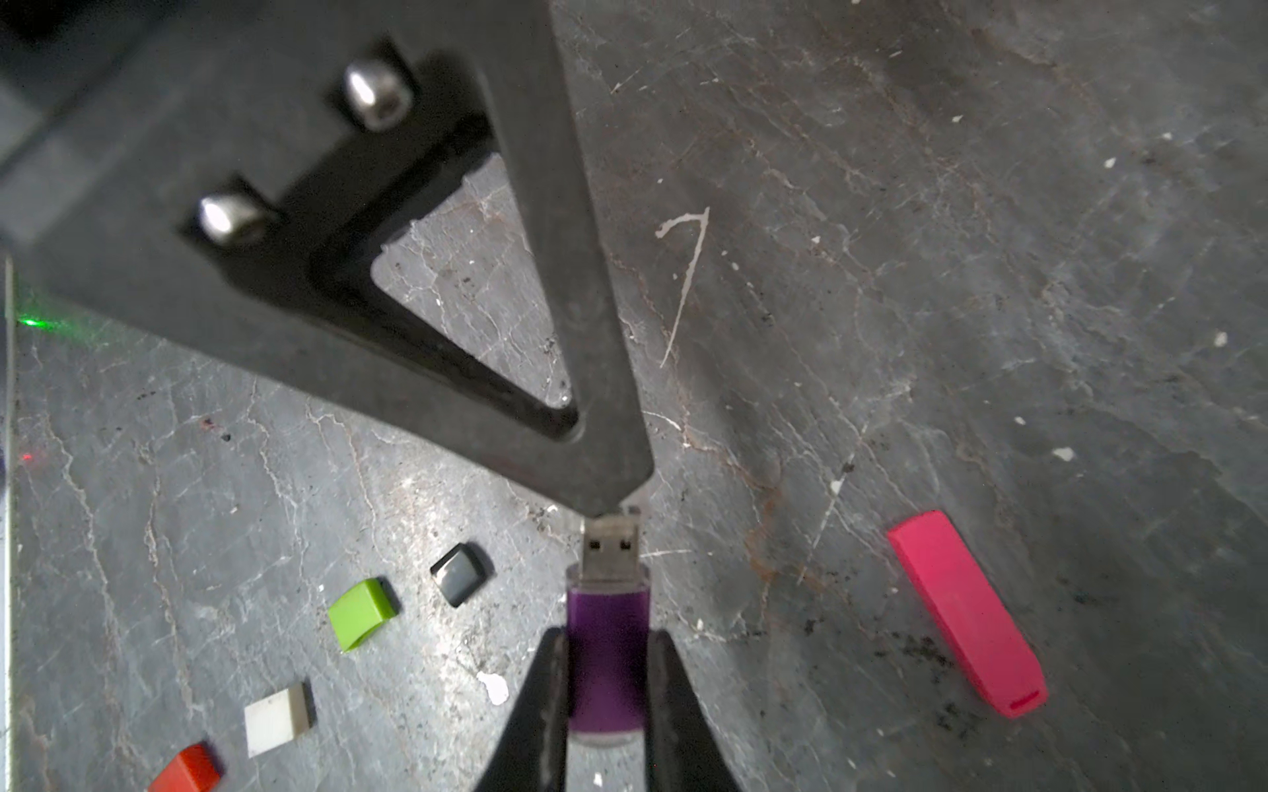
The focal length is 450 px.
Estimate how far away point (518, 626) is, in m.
0.17
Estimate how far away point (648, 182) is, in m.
0.20
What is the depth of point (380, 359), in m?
0.06
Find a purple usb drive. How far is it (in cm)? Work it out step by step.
Position in the image: (609, 584)
Endpoints: (567, 627), (648, 627)
Size in pixels = 648 − 567 = 81 px
Physical size ≈ 1.6 cm
Depth = focal length × physical size ÷ size in pixels = 450 × 1.6 ÷ 81 = 8.9 cm
